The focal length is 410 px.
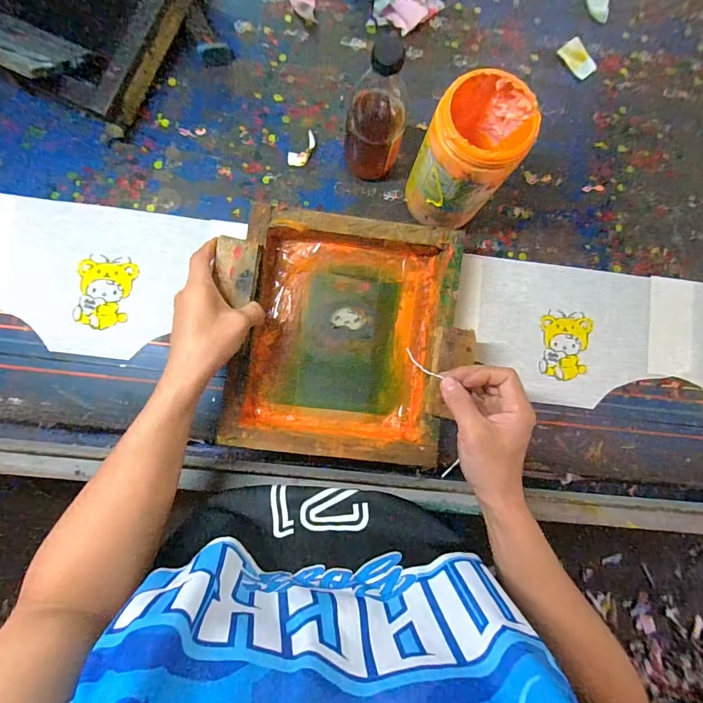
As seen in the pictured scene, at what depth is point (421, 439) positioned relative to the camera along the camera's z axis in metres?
0.472

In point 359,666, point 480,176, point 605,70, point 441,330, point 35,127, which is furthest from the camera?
point 605,70

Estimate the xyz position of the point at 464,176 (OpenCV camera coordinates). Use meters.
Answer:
(0.110, -0.170, 0.401)

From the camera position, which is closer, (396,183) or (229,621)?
(229,621)

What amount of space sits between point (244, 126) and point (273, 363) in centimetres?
30.9

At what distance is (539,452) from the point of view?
0.536 m

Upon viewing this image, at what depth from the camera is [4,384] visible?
0.482m

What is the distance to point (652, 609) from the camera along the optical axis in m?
1.432

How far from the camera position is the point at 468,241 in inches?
21.18

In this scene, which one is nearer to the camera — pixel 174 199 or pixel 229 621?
pixel 229 621

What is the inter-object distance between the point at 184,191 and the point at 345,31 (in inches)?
12.00

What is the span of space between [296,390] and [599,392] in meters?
0.386

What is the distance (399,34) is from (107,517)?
654 mm

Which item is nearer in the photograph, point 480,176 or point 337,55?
point 480,176

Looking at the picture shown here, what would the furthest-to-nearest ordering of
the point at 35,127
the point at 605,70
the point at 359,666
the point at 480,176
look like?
1. the point at 605,70
2. the point at 35,127
3. the point at 480,176
4. the point at 359,666

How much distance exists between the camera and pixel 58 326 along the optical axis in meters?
0.489

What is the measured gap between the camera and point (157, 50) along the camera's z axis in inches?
19.62

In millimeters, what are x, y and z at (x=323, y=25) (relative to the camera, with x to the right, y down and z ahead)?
(-37, -435, 551)

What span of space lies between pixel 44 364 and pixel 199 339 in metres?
0.240

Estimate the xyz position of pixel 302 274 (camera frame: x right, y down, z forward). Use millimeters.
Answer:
(-60, -94, 506)

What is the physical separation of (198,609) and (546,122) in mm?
659

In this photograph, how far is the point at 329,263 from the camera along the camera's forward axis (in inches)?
20.05

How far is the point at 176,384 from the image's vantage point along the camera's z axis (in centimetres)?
37.6
